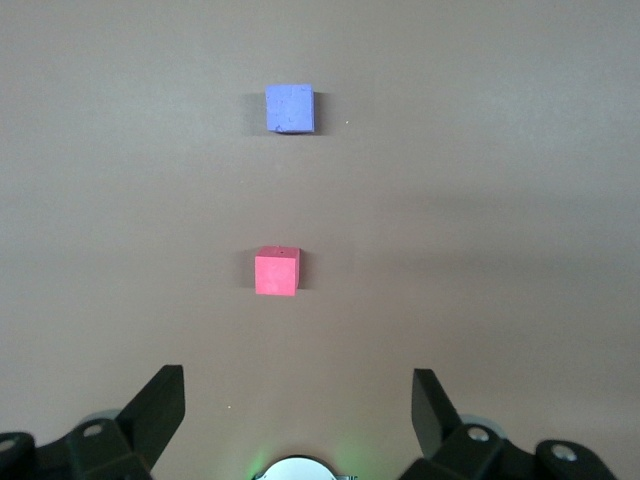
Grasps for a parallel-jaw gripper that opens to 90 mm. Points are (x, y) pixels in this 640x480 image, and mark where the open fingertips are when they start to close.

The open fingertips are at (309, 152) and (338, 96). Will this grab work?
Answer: No

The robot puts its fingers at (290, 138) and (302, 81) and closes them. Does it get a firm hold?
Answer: Yes

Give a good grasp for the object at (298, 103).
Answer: [[263, 110], [320, 110]]

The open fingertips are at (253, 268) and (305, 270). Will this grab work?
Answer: Yes

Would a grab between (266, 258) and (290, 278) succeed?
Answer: No

